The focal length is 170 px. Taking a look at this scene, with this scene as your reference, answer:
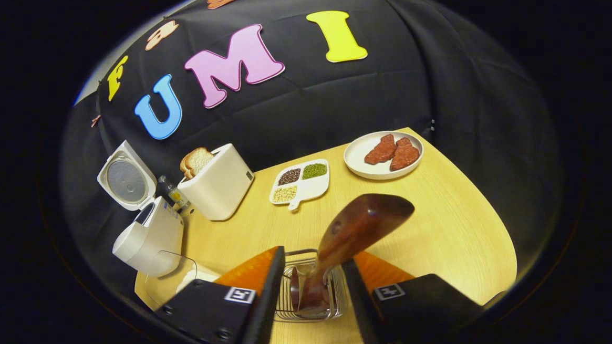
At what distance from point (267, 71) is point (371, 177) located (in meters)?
0.53

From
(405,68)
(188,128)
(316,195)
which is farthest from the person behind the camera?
(188,128)

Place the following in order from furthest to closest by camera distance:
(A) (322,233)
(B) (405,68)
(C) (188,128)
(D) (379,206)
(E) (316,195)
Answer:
(C) (188,128) → (B) (405,68) → (E) (316,195) → (A) (322,233) → (D) (379,206)

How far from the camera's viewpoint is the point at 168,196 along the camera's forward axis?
0.57m

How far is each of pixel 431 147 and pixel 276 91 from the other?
53.5 centimetres

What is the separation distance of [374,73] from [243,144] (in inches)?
24.03

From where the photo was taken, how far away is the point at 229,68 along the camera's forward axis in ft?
1.53

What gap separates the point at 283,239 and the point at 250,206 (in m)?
0.18

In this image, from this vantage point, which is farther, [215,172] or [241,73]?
[241,73]

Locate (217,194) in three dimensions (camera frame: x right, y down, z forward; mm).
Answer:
(-236, 68, 401)

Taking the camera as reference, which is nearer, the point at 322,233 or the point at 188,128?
the point at 322,233

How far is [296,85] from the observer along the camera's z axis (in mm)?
527

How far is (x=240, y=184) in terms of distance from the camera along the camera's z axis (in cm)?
49.7

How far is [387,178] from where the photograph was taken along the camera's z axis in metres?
0.32

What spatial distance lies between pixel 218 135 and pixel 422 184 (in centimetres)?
71.9

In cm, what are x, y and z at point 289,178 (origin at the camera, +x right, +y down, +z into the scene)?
(-4.7, 2.2, 46.7)

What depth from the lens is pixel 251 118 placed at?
59.4cm

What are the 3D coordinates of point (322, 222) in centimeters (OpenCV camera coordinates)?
(3.2, 10.8, 30.6)

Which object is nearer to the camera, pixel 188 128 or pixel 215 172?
pixel 215 172

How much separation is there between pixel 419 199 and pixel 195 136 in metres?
0.82

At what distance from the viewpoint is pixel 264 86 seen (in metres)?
0.52

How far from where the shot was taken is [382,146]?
1.305 ft

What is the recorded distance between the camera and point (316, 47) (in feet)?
1.43
